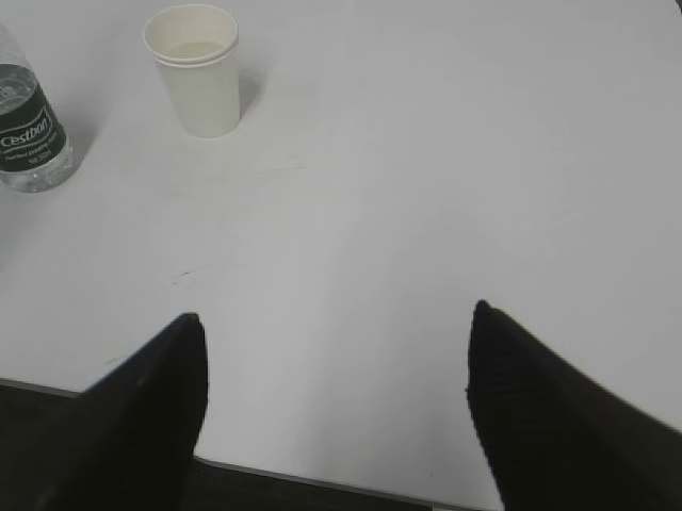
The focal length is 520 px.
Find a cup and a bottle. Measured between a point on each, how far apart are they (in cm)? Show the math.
Cup: at (197, 69), depth ≈ 37.9 cm
Bottle: at (29, 121), depth ≈ 36.6 cm
Difference across the image ≈ 12.0 cm
Depth difference = 37.9 - 36.6 = 1.3 cm
Straight-line distance = sqrt(difference across the image^2 + depth difference^2) = sqrt(12.0^2 + 1.3^2) = 12.1 cm
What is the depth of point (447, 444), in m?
0.32
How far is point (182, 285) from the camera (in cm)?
37.0
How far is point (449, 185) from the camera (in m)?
0.43
